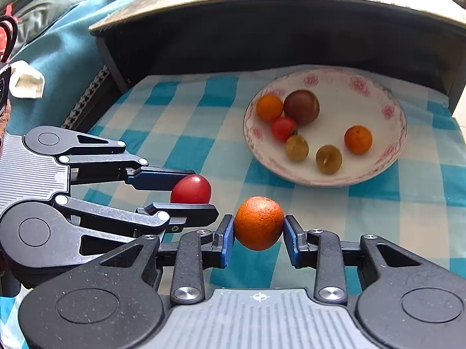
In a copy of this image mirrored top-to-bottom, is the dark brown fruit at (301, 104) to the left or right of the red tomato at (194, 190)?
Right
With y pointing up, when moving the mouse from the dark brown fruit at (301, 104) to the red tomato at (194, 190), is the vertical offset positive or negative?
Negative
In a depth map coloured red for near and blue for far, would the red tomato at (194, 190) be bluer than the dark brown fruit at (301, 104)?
No
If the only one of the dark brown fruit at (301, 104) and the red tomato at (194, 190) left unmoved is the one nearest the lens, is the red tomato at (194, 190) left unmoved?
Yes
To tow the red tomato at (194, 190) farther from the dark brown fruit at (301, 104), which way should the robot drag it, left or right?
Left
